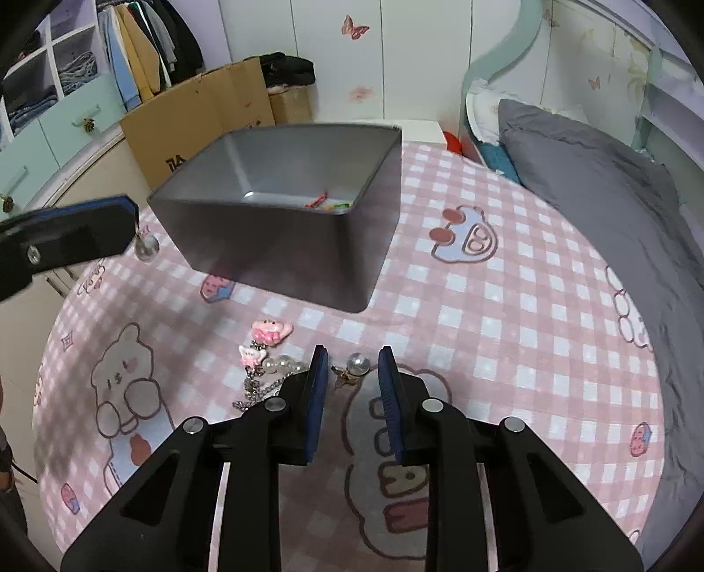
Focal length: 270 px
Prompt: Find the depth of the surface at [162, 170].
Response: 27.9 in

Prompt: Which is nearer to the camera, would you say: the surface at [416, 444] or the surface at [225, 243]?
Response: the surface at [416, 444]

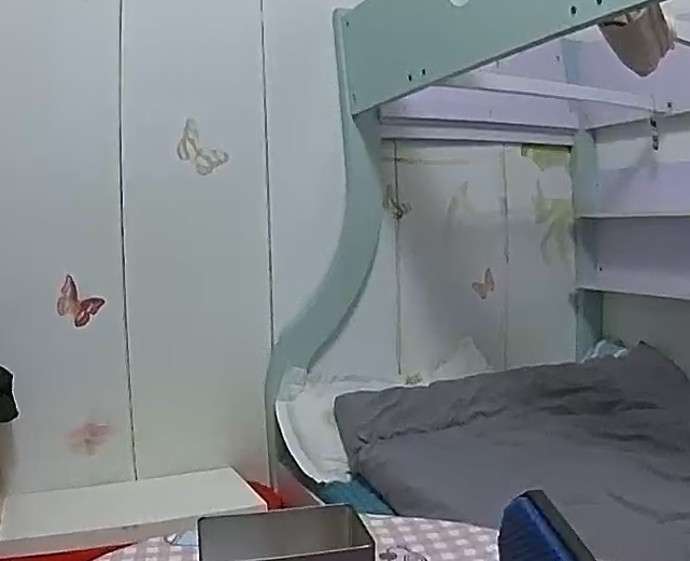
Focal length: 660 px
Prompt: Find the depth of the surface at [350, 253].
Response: 73.4 in

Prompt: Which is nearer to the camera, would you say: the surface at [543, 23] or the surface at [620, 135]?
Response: the surface at [543, 23]

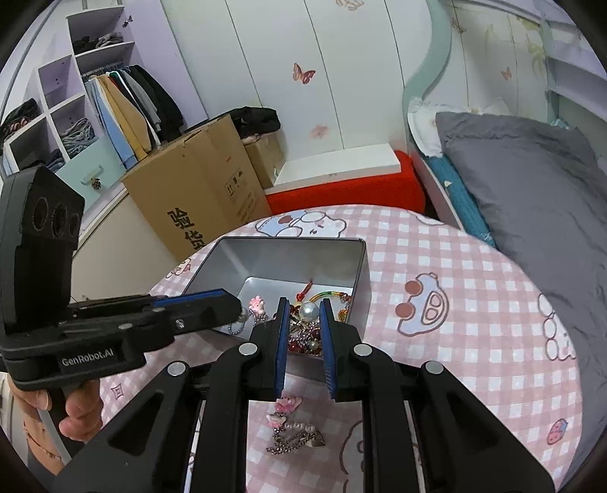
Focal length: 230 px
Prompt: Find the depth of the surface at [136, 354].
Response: 2.8 in

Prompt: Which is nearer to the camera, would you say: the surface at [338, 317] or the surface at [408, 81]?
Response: the surface at [338, 317]

